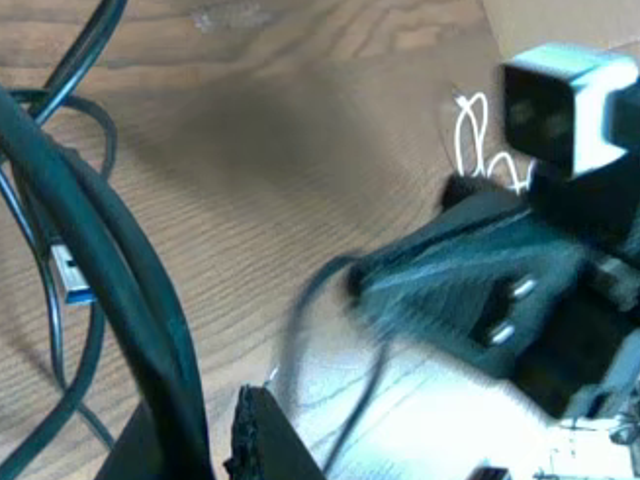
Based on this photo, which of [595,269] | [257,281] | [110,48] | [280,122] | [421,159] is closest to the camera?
[595,269]

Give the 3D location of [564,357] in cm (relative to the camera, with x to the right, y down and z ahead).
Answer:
(8.8, 4.3, 25.7)

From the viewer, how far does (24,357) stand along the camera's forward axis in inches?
10.97

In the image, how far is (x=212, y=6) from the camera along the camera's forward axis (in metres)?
0.425

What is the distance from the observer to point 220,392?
0.373 metres

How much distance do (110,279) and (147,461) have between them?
0.023 metres

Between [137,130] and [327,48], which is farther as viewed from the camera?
[327,48]

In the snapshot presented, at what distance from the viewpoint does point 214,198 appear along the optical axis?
1.295 ft

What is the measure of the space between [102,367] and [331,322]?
0.198 meters

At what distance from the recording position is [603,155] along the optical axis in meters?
0.246

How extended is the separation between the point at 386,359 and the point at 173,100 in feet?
0.879

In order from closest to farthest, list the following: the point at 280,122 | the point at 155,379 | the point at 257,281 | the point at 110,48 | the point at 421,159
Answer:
the point at 155,379, the point at 110,48, the point at 257,281, the point at 280,122, the point at 421,159

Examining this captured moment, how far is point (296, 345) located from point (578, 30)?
577 mm

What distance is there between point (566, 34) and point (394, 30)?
0.917 ft

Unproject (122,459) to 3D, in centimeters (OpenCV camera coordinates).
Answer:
(-2.2, 2.4, 7.0)

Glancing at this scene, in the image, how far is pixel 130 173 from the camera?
346 millimetres

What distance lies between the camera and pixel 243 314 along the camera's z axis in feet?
1.311

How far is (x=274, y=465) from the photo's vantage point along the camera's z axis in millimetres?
71

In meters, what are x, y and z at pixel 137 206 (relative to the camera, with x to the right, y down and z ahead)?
(-0.102, -0.019, 0.345)

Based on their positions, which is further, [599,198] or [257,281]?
[257,281]

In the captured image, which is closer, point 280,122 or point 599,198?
point 599,198

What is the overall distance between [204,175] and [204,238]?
0.132 ft

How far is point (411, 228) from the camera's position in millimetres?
592
